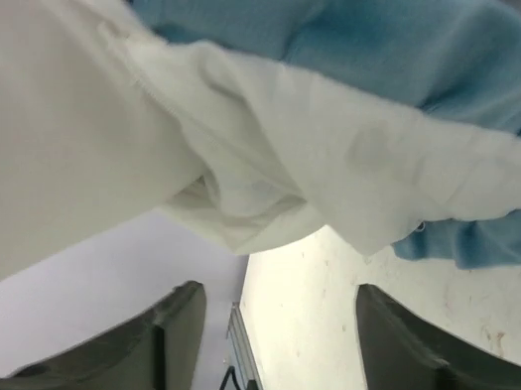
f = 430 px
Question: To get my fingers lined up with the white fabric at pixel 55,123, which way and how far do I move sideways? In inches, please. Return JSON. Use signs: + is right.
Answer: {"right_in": -3.1}

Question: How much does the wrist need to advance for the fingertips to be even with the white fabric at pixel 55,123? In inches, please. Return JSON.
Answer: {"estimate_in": 1.8}

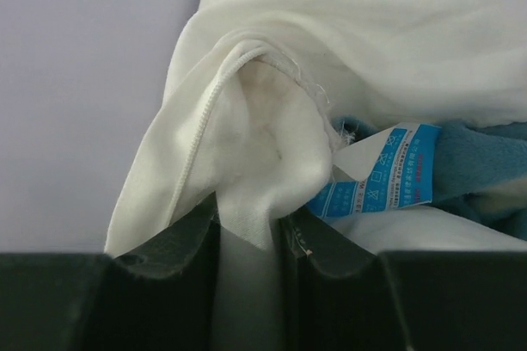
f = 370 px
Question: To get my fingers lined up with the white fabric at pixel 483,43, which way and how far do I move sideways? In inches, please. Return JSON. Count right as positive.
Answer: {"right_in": 3.6}

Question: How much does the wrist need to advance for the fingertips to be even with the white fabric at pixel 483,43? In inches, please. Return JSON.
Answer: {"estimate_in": 1.6}

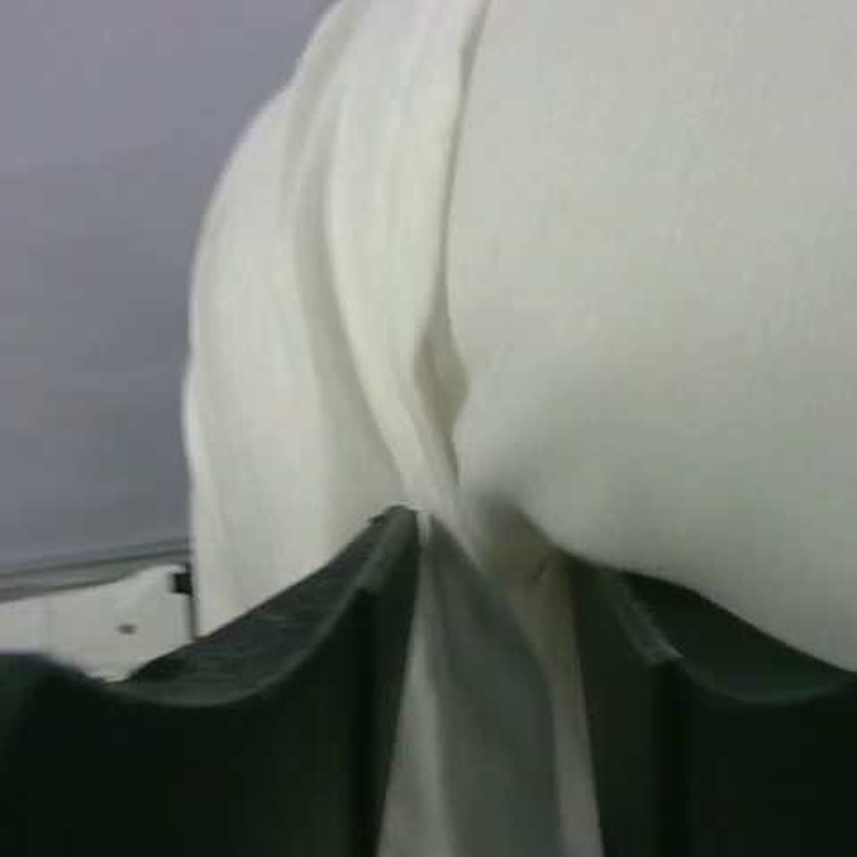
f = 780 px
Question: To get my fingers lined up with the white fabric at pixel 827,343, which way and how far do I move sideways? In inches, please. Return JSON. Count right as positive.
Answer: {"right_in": 1.9}

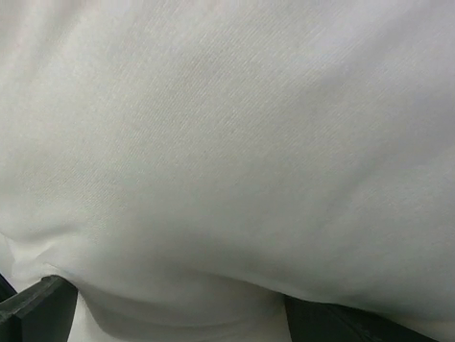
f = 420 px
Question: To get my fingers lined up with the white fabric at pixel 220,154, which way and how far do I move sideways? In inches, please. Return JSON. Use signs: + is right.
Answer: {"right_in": 0.4}

